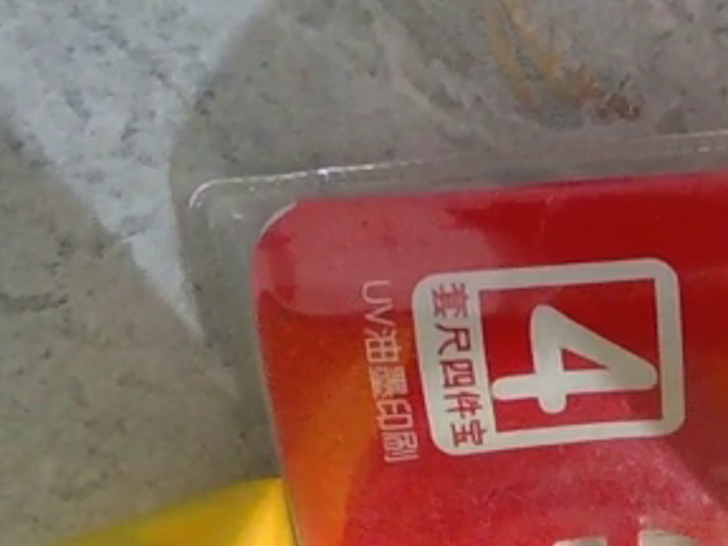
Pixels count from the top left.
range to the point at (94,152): 3 in
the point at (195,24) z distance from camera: 3 in
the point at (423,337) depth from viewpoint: 3 in
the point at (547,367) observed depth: 3 in
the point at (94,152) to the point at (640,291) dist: 2 in
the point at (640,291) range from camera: 3 in
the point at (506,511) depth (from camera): 4 in
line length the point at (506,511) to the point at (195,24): 2 in
